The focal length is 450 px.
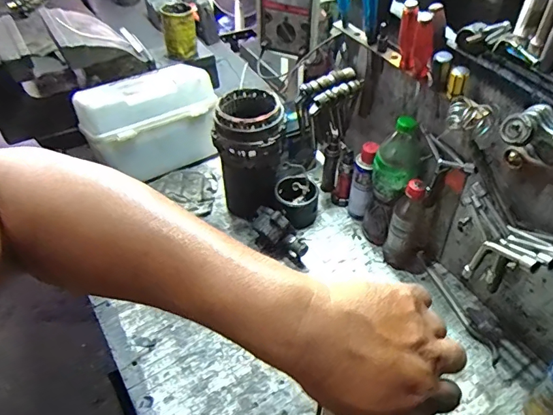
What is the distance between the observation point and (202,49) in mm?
1146

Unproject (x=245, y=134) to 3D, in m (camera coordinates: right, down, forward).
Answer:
(-0.053, -0.124, 0.786)

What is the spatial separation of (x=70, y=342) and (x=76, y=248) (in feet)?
5.024

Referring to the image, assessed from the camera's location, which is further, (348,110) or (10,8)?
(10,8)

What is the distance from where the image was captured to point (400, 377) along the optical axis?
28.9 centimetres

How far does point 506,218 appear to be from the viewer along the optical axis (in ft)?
2.018

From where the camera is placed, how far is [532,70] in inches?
21.16

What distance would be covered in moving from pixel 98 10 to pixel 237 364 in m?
1.555

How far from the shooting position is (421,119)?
0.729m

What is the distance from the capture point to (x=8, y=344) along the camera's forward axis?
5.443ft

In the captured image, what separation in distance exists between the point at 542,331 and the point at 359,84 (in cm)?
51.4

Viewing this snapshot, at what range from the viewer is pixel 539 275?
651mm

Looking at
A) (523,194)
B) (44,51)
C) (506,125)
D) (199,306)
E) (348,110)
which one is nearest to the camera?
(199,306)

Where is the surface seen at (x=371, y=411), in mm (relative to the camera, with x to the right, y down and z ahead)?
(64, 137, 295)

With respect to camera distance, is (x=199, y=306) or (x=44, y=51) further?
(x=44, y=51)

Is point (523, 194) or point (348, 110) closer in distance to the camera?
point (523, 194)

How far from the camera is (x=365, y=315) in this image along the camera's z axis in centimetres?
29.8

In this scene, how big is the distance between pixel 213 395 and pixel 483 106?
0.571 meters

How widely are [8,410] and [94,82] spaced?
1208 millimetres

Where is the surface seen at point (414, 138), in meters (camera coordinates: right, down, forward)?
(0.234, -0.117, 0.751)

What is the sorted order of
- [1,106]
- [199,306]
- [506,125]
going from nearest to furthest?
[199,306] → [506,125] → [1,106]

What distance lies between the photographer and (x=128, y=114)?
0.935 metres

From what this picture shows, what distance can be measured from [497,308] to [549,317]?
0.326 feet
